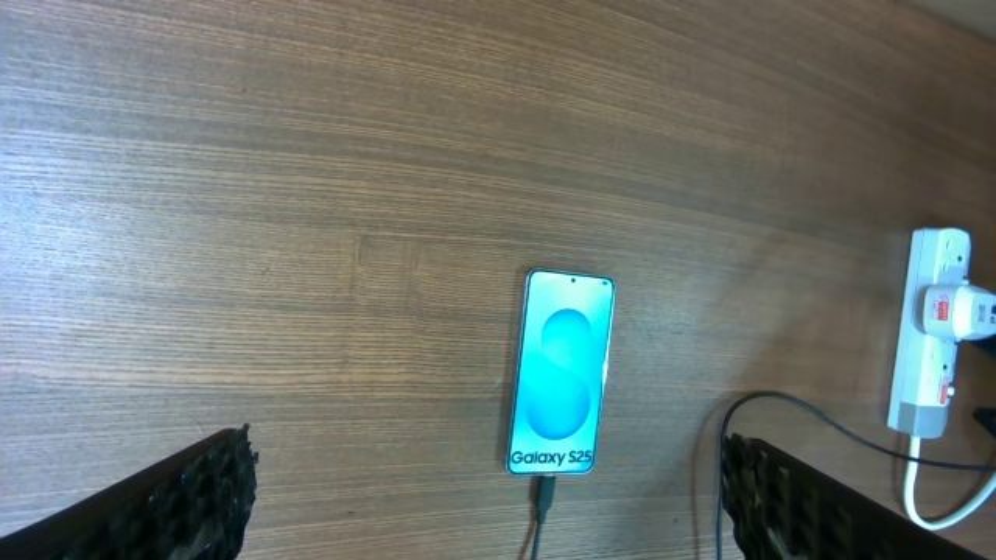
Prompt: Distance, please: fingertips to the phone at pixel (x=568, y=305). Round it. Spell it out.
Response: eleven inches

